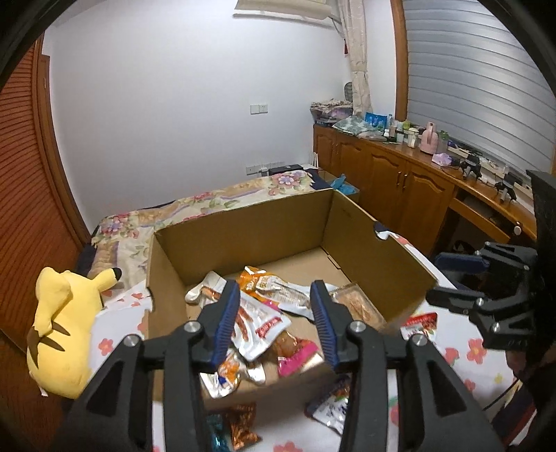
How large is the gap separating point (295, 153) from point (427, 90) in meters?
1.509

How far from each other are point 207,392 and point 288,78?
2.217 meters

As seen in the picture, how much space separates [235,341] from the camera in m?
0.245

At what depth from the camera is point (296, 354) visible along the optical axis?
235 mm

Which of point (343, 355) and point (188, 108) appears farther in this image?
point (188, 108)

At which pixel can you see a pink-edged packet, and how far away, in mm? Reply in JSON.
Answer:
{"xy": [298, 358], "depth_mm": 231}

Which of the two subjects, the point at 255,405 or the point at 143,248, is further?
the point at 143,248

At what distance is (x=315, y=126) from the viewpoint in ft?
6.601

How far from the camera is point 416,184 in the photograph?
1152mm

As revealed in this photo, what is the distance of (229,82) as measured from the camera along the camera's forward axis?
150.3 cm

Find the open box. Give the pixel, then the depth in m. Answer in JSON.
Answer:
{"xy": [243, 226], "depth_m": 0.335}

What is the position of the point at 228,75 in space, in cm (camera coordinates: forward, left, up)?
(146.6, 41.0, 134.6)

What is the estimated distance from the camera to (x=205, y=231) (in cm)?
31.4

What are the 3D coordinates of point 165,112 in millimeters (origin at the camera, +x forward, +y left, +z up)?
(1427, 935, 1006)

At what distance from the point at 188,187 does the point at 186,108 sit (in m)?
0.753

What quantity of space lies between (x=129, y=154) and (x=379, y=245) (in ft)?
6.550

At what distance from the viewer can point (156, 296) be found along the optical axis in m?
0.219

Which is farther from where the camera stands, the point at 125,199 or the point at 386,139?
the point at 125,199

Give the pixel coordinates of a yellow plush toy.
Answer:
[62, 330]

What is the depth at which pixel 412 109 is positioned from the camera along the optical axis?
134.2 cm
